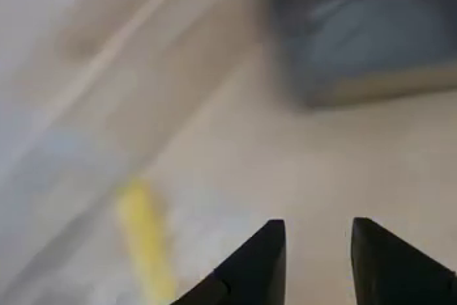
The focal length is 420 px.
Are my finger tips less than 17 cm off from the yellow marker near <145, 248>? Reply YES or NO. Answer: NO.
